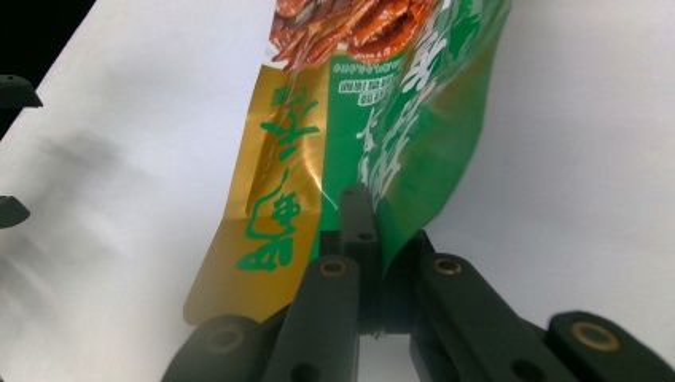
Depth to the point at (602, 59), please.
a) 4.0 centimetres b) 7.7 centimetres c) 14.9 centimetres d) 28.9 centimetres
c)

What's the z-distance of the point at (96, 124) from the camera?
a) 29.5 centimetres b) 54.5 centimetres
a)

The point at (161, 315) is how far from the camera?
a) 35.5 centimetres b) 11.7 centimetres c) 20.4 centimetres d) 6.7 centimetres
c)

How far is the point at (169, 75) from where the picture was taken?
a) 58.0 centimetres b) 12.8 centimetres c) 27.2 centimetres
c)

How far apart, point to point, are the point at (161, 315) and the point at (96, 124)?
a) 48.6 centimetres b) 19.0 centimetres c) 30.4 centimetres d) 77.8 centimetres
b)

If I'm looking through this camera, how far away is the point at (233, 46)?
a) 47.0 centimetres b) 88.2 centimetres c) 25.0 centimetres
c)

